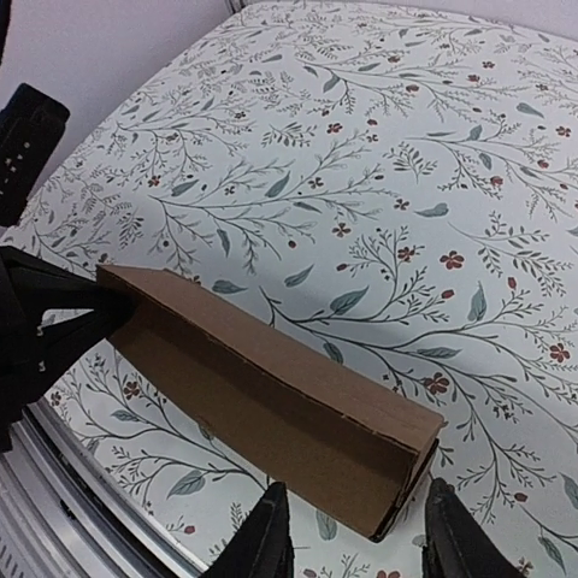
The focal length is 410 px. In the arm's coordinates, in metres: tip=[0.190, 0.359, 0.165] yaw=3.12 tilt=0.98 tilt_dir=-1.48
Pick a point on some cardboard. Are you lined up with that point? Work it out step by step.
Cardboard: at (351, 444)
Where the gripper would land if lowered vertically: (383, 501)
Gap right in the image ≈ -0.014 m
Gap up in the image ≈ 0.025 m
Image right, in the arm's axes = (cos(yaw), sin(yaw)) = (cos(3.12), sin(3.12)) = (-1.000, 0.022)
Image up, in the arm's axes = (-sin(yaw), cos(yaw)) = (-0.022, -1.000)
Move = gap right × image right + gap up × image up = -0.014 × (-1.000, 0.022) + 0.025 × (-0.022, -1.000) = (0.013, -0.025) m
Goal = tip + move = (0.190, 0.359) + (0.013, -0.025) = (0.203, 0.334) m
Length of the move = √(0.013² + (-0.025)²) = 0.028 m
Lined up (within 0.02 m)? 0.028 ≥ 0.02, so no
